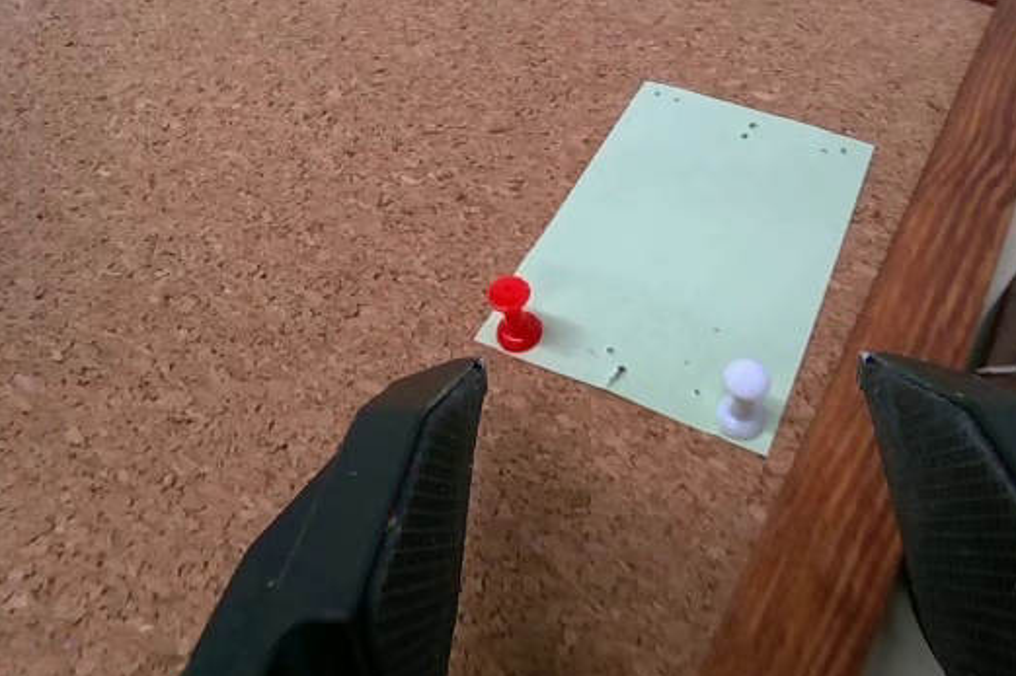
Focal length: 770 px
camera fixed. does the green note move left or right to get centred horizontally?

Left

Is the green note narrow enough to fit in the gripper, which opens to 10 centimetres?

Yes

